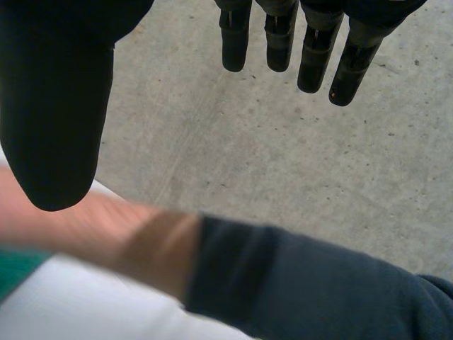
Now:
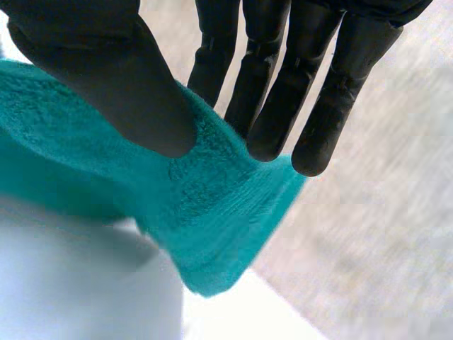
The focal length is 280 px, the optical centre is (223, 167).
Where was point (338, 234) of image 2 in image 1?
[308, 221]
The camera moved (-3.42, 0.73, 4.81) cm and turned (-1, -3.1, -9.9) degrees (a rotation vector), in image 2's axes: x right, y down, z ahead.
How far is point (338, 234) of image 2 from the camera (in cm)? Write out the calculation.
In image 1: (308, 221)
Lens distortion: small
Without the rotation = (308, 221) rotated by (1, 3.1, 9.9) degrees = (314, 232)
Shift in x = 314 − 338 = -24 px
Pixels from centre = 314 − 223 = 91 px
Depth = (focal length × move right − pixels from centre × move ahead) / shift = (280 × (-3.42) − 91 × 4.81) / (-24) = (-957.6 − 437.71) / (-24) = -1395.31 / (-24) = 58.1 cm
